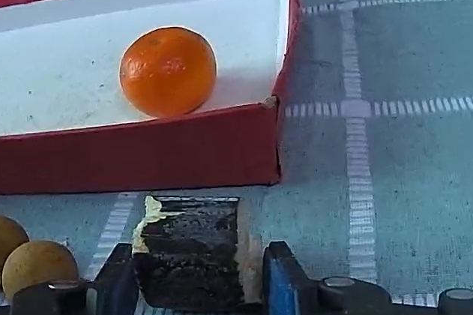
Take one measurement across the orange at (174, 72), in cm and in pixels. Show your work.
Actual span ≈ 4.3 cm
Edges: (120, 72), (216, 72)
Span in the image = 216 - 120 = 96 px
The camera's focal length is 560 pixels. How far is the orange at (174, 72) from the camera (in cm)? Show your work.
Distance from the camera = focal length * actual span / span in the image = 560 * 4.3 / 96 = 25.1 cm
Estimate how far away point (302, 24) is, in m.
0.31
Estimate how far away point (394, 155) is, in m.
0.20
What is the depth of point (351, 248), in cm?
17.3
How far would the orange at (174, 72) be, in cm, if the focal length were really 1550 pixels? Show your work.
Distance from the camera = focal length * actual span / span in the image = 1550 * 4.3 / 96 = 69.4 cm
